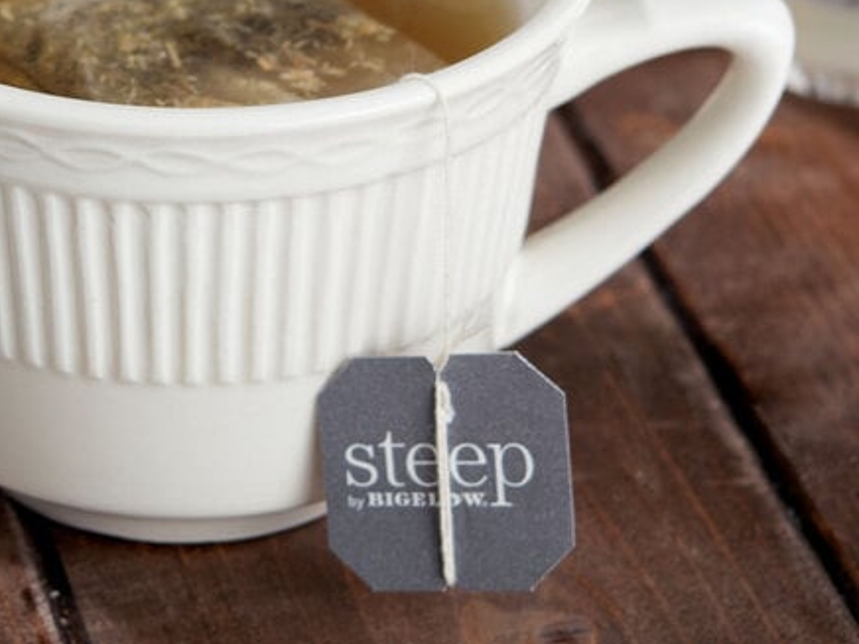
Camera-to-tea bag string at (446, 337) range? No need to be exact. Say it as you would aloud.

Thirty-seven centimetres

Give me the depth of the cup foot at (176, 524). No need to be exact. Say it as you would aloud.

Thirty-eight centimetres

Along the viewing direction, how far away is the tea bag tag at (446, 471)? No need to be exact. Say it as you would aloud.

Thirty-six centimetres

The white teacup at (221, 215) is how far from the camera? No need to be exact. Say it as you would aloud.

Thirty-five centimetres

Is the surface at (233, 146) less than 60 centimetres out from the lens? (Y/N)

Y

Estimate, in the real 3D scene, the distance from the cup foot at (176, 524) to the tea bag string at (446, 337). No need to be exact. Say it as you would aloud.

Four centimetres

